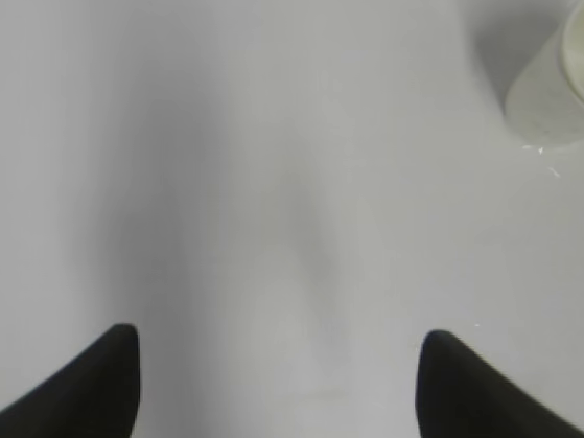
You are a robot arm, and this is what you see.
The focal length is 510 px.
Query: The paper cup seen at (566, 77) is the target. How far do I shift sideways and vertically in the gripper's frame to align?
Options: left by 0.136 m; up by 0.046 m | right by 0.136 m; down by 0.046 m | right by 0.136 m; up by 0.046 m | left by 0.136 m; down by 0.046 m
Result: right by 0.136 m; up by 0.046 m
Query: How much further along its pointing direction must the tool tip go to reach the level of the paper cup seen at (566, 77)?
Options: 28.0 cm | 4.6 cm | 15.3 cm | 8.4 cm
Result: 15.3 cm
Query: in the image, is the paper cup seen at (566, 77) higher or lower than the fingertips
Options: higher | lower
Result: higher
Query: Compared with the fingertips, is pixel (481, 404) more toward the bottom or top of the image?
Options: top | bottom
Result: bottom
